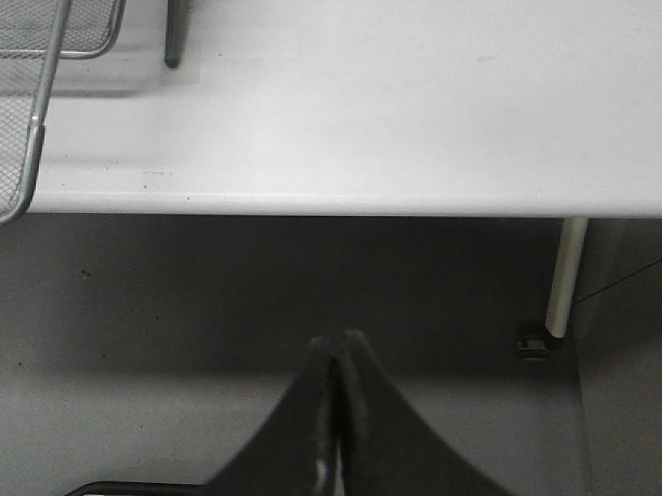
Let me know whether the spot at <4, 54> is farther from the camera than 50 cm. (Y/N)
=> N.
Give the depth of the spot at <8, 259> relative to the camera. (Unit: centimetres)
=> Around 120.1 cm.
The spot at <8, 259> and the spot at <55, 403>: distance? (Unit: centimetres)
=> Around 34.5 cm.
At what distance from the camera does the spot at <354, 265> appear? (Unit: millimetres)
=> Around 1171 mm.
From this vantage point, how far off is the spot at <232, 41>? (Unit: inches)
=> Around 16.5 in.
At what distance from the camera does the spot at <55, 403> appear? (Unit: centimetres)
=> Around 110.5 cm.
